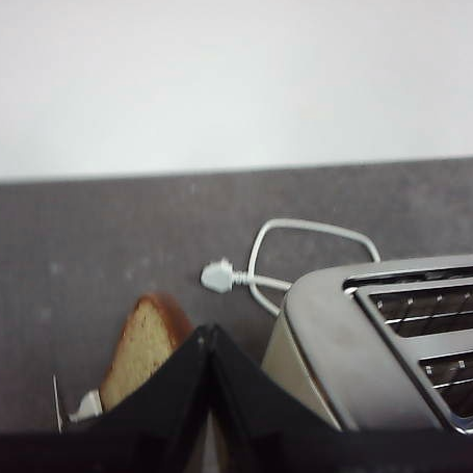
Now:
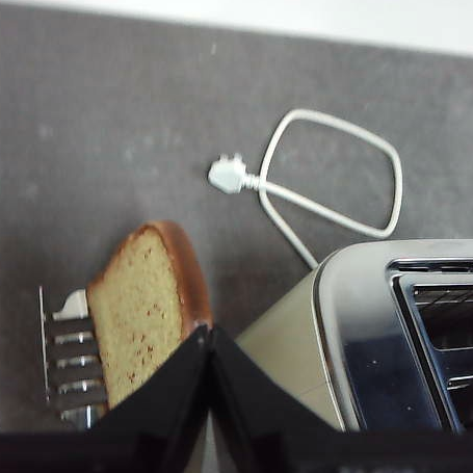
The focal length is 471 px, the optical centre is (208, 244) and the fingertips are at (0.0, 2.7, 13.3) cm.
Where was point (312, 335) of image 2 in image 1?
[292, 352]
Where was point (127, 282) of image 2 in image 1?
[131, 358]
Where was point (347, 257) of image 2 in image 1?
[308, 281]
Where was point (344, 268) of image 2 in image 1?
[307, 289]
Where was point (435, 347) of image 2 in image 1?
[401, 337]
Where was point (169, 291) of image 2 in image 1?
[164, 343]
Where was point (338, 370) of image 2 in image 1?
[322, 377]
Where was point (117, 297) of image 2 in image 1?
[125, 378]
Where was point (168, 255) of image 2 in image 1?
[159, 311]
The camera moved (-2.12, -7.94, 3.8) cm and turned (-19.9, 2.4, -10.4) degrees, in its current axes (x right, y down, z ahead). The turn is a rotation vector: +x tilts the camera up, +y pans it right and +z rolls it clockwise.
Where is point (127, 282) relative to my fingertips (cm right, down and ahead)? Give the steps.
Same point in image 1: (131, 358)
Lens distortion: small
Without the rotation = (131, 358) rotated by (19.9, -2.4, 10.4) degrees = (108, 176)
Shift in y = 176 - 282 = -106 px
Pixels from centre = 176 - 244 = -68 px
Depth = (focal length · move down - pixels from centre · move ahead) / shift = (471 · (-7.94) - (-68) · 3.8) / (-106) = (-3739.74 - (-258.4)) / (-106) = -3481.34 / (-106) = 32.8 cm
Right of the camera = (x - centre x) · depth / focal length = (127 - 208) · 32.8 / 471 = -5.6 cm
Down from the camera = (y - centre y) · depth / focal length = (282 - 244) · 32.8 / 471 = 2.6 cm
Offset = (right, down, depth) - fingertips = (-5.6, 2.6, 32.8) - (0.0, 2.7, 13.3) = (-5.6, -0.1, 19.5) cm
Between the fingers? no
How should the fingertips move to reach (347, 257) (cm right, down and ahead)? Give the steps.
Same point in image 1: (308, 281)
Lens distortion: small
Without the rotation = (308, 281) rotated by (19.9, -2.4, 10.4) degrees = (297, 132)
Shift in y = 132 - 257 = -125 px
Pixels from centre = 132 - 244 = -112 px
Depth = (focal length · move down - pixels from centre · move ahead) / shift = (471 · (-7.94) - (-112) · 3.8) / (-125) = (-3739.74 - (-425.6)) / (-125) = -3314.14 / (-125) = 26.5 cm
Right of the camera = (x - centre x) · depth / focal length = (347 - 208) · 26.5 / 471 = 7.8 cm
Down from the camera = (y - centre y) · depth / focal length = (257 - 244) · 26.5 / 471 = 0.7 cm
Offset = (right, down, depth) - fingertips = (7.8, 0.7, 26.5) - (0.0, 2.7, 13.3) = (7.8, -2.0, 13.2) cm
Between the fingers? no
